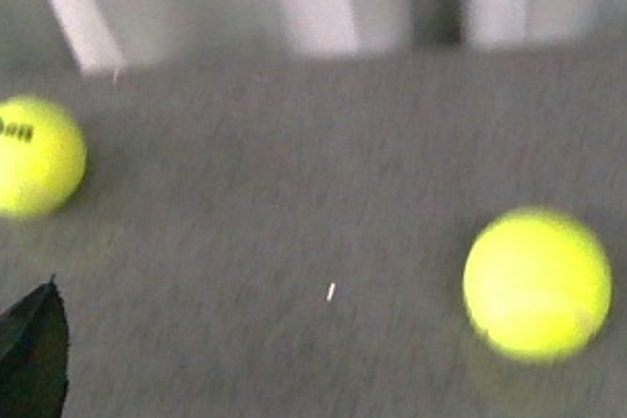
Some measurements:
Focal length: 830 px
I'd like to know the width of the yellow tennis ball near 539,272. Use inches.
3

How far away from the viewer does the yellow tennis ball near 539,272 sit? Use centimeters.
36

